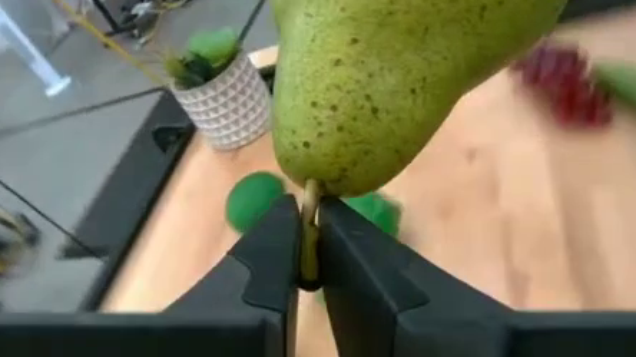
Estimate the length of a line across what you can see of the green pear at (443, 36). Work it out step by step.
Real span ≈ 5.9 cm
Edge pixels: (281, 36), (539, 36)
Apparent span = 539 − 281 = 258 px
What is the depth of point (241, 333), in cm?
3.5
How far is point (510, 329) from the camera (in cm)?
3.5
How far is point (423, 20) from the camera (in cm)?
9.7
